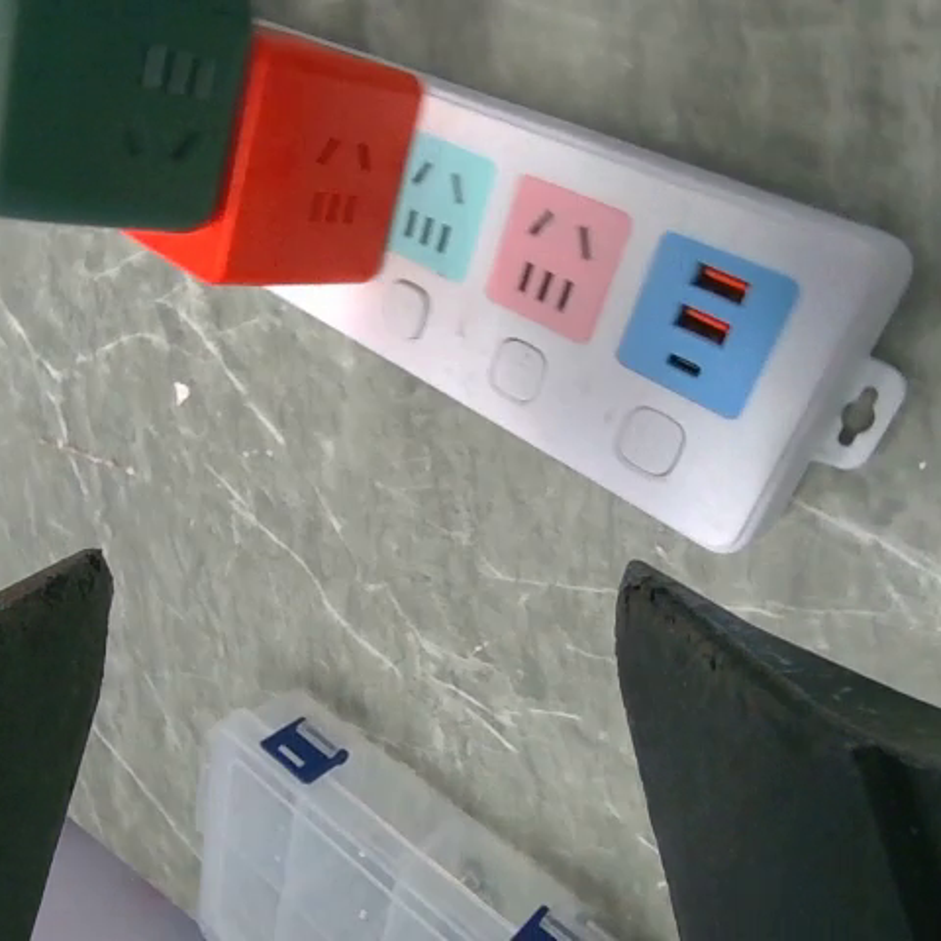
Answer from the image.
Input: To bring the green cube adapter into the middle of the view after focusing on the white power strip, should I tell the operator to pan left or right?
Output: Left.
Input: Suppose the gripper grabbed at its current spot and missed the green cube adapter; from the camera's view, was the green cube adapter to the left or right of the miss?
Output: Left.
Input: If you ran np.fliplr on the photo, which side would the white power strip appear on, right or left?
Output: Left.
